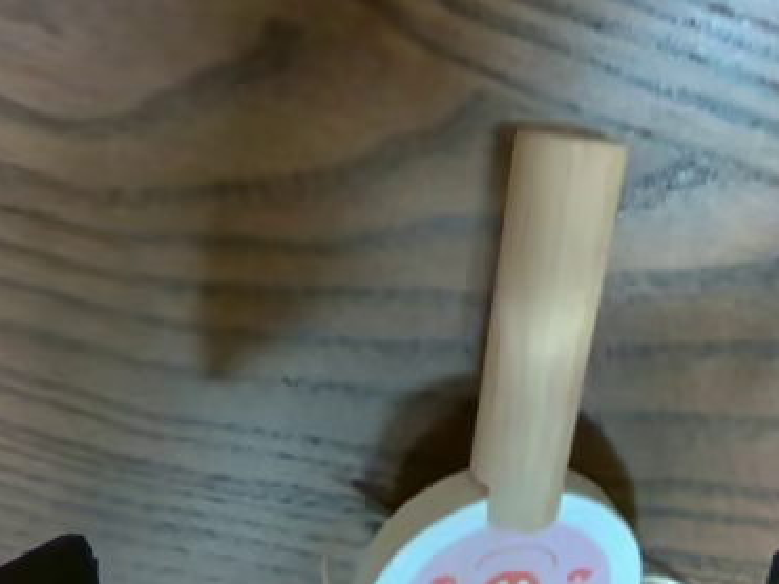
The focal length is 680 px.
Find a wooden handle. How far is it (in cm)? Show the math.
Position in the image: (565, 181)
Opposite edges: (516, 528), (572, 135)
Apparent size = √((572 - 516)² + (528 - 135)²) = 397 px
Real size ≈ 6.0 cm
Depth = focal length × real size / apparent size = 680 × 6.0 / 397 = 10.3 cm
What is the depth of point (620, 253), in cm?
11.1
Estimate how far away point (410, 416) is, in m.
0.124
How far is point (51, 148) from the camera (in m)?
0.108
